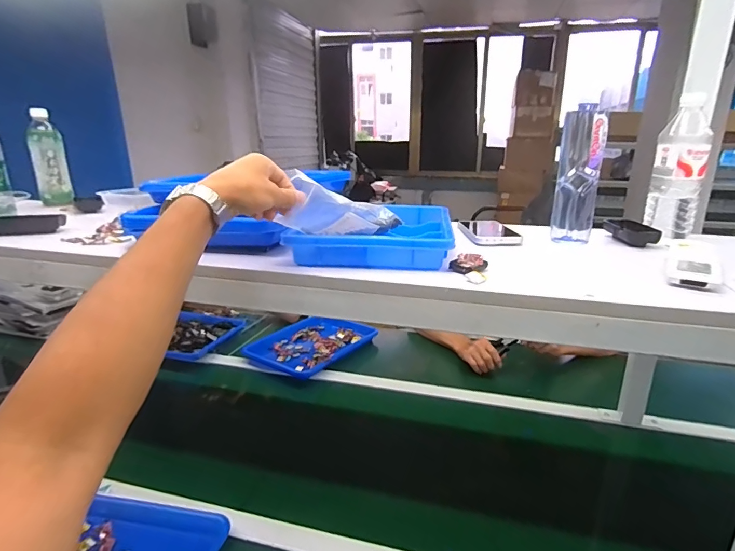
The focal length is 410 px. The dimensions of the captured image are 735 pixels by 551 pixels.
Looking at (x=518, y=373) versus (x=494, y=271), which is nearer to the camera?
(x=494, y=271)

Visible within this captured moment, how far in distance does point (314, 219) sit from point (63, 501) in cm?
38.0

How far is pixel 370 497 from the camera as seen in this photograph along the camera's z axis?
4.010 feet

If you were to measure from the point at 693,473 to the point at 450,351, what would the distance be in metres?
0.581

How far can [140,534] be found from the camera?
631mm

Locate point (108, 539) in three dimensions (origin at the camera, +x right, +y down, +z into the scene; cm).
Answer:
(-37.3, 38.3, 62.8)

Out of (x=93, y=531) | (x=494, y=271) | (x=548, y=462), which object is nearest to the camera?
(x=494, y=271)

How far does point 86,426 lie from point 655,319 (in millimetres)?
498

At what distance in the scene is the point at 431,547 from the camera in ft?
3.723

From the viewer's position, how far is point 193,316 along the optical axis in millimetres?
1303

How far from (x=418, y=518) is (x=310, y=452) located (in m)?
0.365

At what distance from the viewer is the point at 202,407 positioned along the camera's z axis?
1412 millimetres

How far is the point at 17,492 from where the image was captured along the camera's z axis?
0.250m

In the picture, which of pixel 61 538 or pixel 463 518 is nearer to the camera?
pixel 61 538

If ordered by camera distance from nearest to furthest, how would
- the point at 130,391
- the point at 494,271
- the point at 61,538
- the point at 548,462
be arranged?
1. the point at 61,538
2. the point at 130,391
3. the point at 494,271
4. the point at 548,462

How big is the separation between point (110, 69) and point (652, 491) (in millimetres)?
2684

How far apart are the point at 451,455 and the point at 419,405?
0.162 metres

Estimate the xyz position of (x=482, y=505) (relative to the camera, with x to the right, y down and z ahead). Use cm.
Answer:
(31.1, 61.6, 109.0)

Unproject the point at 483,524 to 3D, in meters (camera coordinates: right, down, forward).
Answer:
(0.310, 0.661, 1.078)

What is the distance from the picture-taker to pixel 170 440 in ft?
4.538

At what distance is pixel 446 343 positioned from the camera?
113.0 cm

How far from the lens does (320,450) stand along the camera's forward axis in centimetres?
125.6

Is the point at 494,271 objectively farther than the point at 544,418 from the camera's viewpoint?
No
